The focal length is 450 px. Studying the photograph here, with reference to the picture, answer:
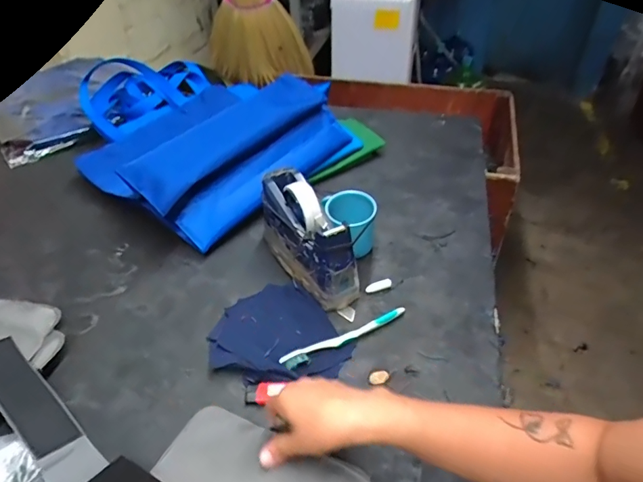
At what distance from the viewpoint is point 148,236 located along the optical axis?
74.6 centimetres

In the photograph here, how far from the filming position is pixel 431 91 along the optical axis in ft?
5.26

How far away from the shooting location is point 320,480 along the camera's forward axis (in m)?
0.41

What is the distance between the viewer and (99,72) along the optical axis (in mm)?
1130

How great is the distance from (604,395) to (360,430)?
137.8 cm

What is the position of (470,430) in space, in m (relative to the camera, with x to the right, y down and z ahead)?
(0.121, 0.154, 0.363)

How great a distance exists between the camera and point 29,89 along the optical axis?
1.12m

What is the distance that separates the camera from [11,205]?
0.80 meters

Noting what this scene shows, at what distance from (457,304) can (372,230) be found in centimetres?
17.6

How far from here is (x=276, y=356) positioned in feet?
1.77

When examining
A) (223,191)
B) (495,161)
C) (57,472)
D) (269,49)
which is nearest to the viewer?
(57,472)

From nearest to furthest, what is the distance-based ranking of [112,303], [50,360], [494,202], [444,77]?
1. [50,360]
2. [112,303]
3. [494,202]
4. [444,77]

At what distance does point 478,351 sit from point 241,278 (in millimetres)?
341

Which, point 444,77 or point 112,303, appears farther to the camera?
point 444,77

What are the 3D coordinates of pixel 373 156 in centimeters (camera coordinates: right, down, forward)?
(10.5, -17.1, 91.1)

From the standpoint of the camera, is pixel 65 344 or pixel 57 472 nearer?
pixel 57 472

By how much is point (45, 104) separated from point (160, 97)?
0.28 m

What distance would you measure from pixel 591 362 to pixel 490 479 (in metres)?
1.36

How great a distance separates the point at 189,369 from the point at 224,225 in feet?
0.81

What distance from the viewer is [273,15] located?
1596 mm

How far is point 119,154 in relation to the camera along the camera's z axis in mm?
876

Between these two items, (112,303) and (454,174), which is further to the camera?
(454,174)

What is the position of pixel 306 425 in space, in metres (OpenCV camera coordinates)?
(-0.013, 0.159, 0.386)
